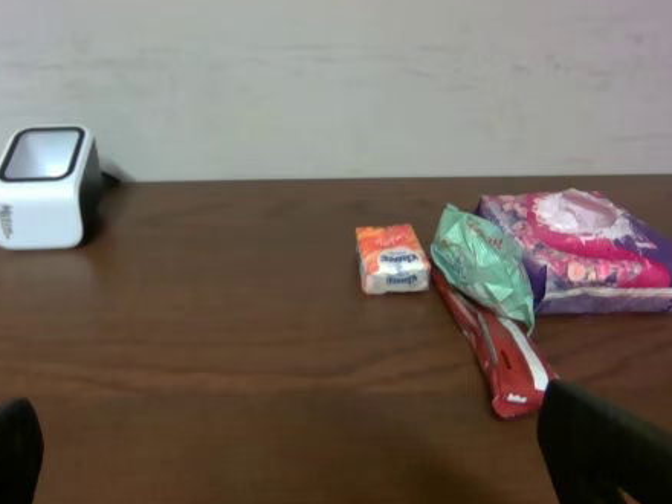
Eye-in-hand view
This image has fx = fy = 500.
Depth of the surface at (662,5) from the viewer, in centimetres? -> Approximately 56.0 centimetres.
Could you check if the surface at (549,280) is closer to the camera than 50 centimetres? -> Yes.
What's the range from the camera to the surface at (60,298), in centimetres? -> Around 39.1 centimetres.
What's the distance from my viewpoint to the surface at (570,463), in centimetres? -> The camera is 9.1 centimetres from the surface at (570,463).
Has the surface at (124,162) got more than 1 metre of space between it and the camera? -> No.
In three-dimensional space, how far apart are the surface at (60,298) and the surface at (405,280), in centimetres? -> ~28.7 centimetres
